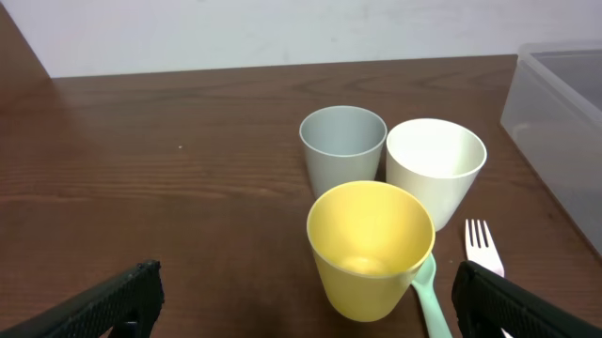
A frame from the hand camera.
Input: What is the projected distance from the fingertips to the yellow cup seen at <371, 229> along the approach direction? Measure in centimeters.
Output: 12.3
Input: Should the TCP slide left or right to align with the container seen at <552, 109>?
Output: right
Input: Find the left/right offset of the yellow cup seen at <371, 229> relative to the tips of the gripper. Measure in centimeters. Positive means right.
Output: +5.4
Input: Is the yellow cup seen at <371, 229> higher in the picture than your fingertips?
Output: yes
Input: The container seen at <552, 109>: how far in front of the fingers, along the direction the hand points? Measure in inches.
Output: 8.7
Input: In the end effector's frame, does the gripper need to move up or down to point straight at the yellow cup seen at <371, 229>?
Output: down
